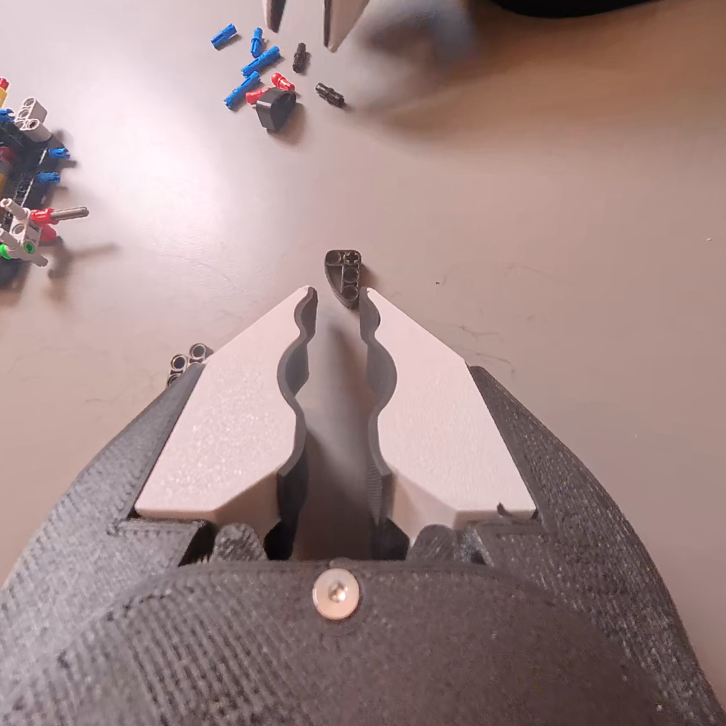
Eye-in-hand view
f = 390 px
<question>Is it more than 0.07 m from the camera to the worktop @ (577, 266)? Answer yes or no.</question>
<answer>yes</answer>
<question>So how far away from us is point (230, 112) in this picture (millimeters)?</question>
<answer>189 mm</answer>
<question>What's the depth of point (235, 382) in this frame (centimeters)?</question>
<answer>8.9 cm</answer>
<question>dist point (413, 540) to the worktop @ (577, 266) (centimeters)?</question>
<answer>13.2 cm</answer>
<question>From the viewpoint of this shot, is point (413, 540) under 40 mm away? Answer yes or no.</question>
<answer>no</answer>
